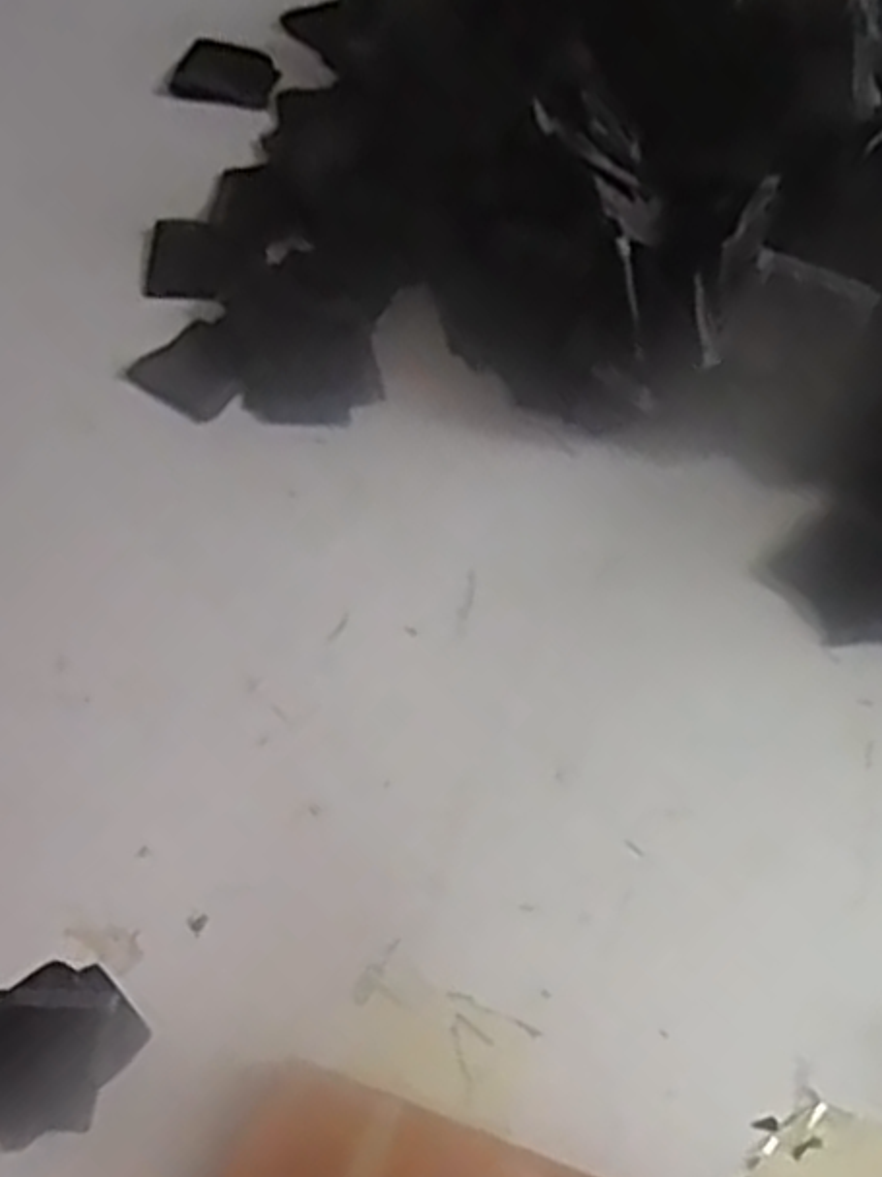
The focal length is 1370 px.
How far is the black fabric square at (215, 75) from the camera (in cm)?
72.7
